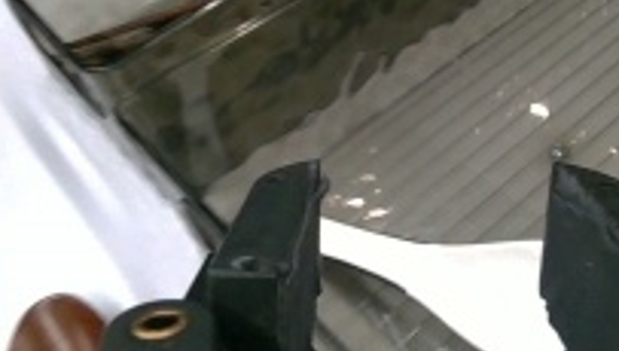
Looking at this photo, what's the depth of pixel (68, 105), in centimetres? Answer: 35.2
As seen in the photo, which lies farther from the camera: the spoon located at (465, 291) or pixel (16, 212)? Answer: pixel (16, 212)
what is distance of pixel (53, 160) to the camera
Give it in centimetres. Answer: 32.5
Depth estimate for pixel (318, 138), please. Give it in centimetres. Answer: 28.8
